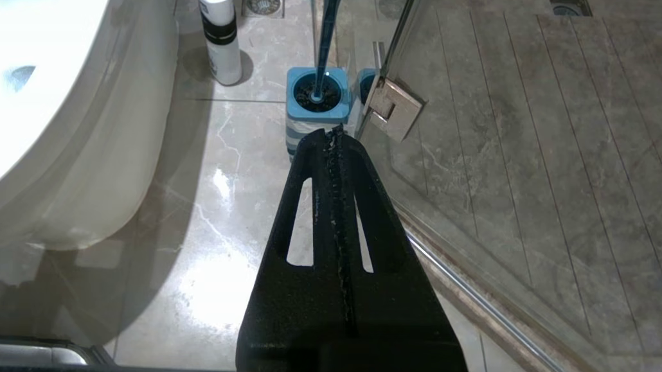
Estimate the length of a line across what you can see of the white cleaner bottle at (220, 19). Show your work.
True size: about 5.5 cm
Opposite edges: (202, 22), (234, 17)
Size in pixels = sqrt((234 - 202)^2 + (22 - 17)^2) = 32 px
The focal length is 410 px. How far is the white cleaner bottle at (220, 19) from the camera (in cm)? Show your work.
Distance from the camera = focal length * true size / size in pixels = 410 * 5.5 / 32 = 70.5 cm
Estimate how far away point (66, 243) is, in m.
0.640
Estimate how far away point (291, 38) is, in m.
0.911
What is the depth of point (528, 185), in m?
0.446
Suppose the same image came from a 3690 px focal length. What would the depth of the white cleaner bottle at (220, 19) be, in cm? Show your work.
Distance from the camera = focal length * true size / size in pixels = 3690 * 5.5 / 32 = 634.2 cm
